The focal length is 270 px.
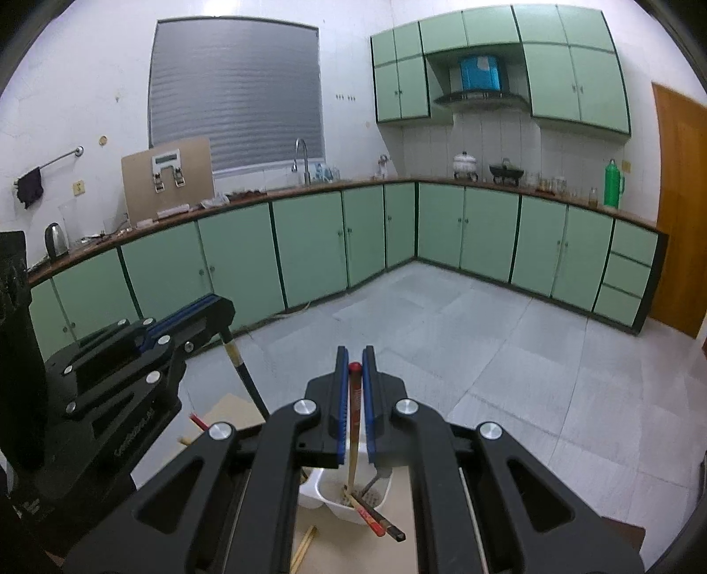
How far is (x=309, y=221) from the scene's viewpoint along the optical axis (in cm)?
160.4

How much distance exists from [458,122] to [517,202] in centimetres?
112.3

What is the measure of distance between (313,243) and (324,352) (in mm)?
692

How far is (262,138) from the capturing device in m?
1.715

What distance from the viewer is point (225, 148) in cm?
156.0

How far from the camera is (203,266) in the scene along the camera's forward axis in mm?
1259

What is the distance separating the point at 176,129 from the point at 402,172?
228.5 centimetres

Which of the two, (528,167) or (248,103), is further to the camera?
(528,167)

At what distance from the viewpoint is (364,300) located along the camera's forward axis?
1.874 meters

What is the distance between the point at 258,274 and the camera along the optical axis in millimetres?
1495

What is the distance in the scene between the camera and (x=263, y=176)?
183.2 centimetres

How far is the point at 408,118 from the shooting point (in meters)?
2.074

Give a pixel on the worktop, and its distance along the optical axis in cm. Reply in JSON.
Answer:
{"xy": [230, 411], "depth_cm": 44.5}

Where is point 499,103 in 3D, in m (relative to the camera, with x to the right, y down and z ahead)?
(1.130, -1.457, 1.516)

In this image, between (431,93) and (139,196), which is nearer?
(139,196)

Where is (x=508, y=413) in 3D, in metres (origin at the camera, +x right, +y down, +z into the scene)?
(0.645, 0.518, 0.917)

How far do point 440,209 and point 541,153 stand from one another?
1.072 m

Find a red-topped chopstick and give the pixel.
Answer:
[354,424]

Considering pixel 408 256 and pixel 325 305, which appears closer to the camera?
pixel 325 305
